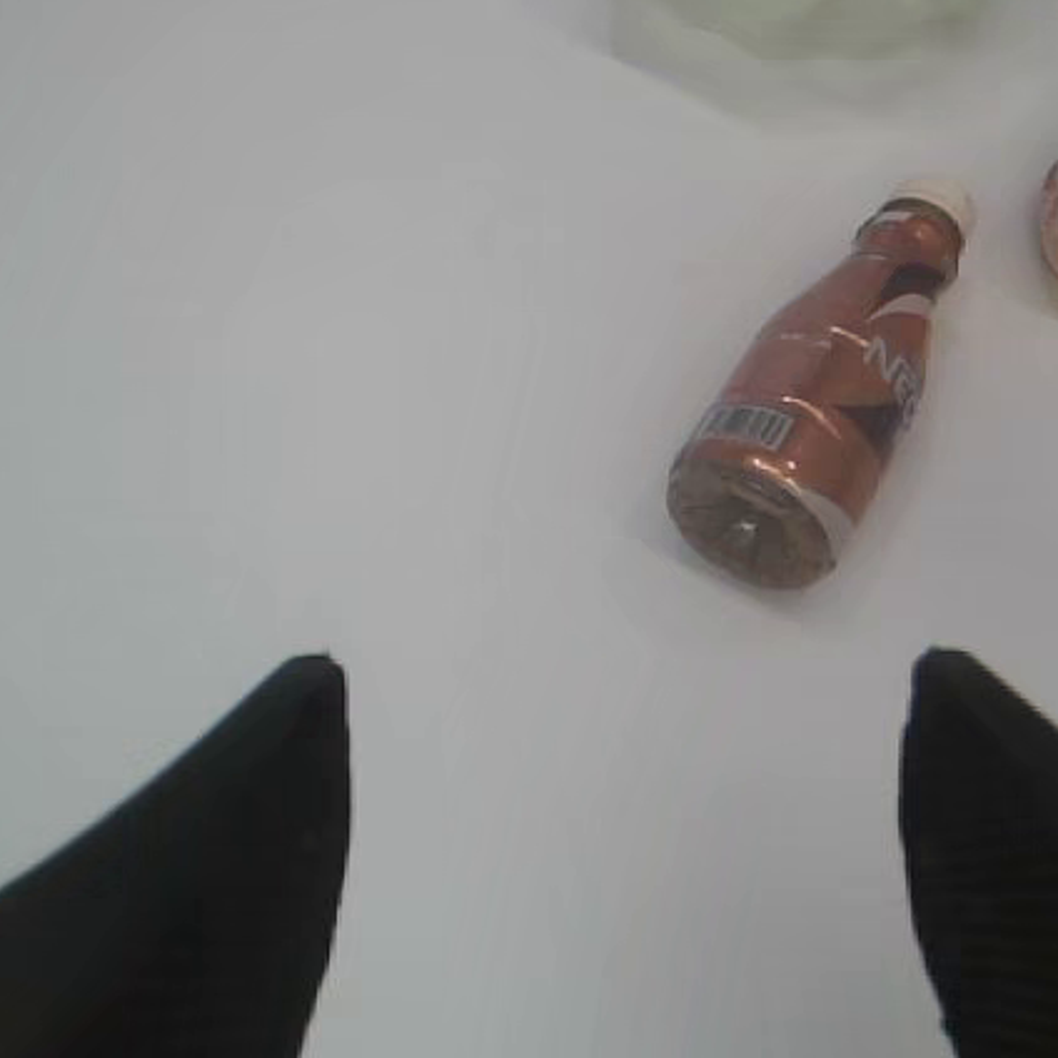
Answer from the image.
The coffee is at a depth of 36.2 cm.
The real-world width of the coffee is close to 5.4 cm.
